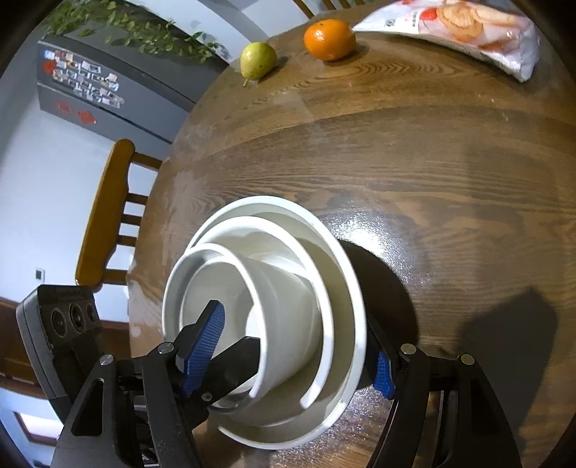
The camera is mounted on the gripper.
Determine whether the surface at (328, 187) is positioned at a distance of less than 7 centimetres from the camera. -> No.
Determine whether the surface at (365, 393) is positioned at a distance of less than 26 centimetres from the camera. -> Yes.
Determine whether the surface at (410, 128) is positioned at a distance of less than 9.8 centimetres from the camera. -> No.
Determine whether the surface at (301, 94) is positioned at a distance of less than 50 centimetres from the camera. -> Yes.
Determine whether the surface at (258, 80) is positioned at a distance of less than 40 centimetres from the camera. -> Yes.
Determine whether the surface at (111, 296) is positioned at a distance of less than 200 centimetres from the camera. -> Yes.
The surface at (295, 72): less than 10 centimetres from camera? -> No.
